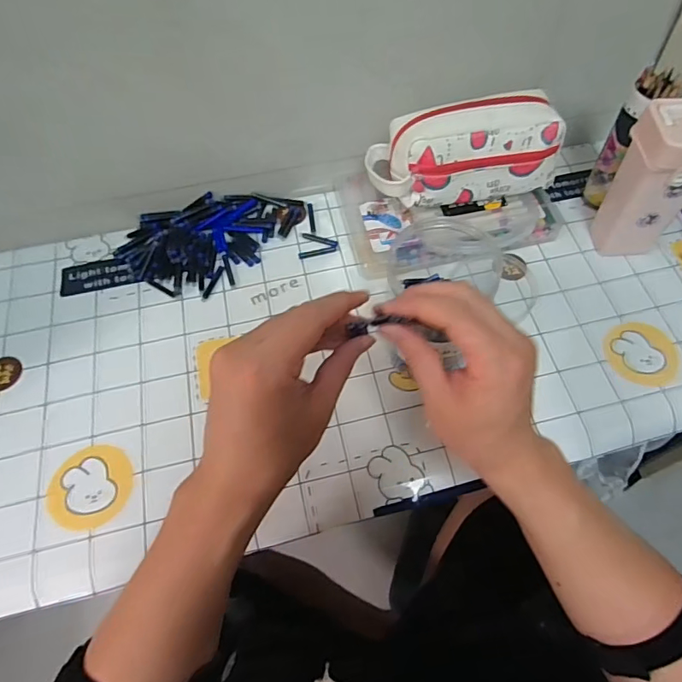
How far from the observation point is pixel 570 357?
1.685ft

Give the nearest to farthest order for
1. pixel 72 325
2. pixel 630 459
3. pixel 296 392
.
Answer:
pixel 296 392 → pixel 72 325 → pixel 630 459

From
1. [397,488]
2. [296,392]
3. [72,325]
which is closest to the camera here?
[296,392]

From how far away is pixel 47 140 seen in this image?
1.905 ft

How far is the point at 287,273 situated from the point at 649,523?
54.54 inches

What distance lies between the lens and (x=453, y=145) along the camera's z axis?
50.2cm

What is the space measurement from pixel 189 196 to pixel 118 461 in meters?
0.35

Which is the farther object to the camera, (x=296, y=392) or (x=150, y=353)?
(x=150, y=353)

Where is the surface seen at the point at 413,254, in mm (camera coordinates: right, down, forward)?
(90, -104, 580)

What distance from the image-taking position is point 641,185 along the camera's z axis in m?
0.48

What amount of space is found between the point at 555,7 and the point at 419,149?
0.23 m

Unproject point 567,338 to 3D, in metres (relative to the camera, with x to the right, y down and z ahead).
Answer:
(0.259, -0.003, 0.528)

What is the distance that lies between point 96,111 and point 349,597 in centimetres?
80.3

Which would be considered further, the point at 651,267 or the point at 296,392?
the point at 651,267

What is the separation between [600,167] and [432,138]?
0.24 m

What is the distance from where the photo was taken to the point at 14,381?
1.835 ft

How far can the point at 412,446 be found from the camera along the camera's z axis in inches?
18.85

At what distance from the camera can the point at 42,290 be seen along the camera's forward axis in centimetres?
61.4

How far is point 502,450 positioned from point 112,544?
36.8cm

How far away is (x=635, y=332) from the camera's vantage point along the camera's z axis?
525 mm

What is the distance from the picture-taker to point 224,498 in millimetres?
293

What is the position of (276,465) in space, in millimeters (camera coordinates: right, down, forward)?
(-37, 76, 298)

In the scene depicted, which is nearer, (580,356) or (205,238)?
(580,356)
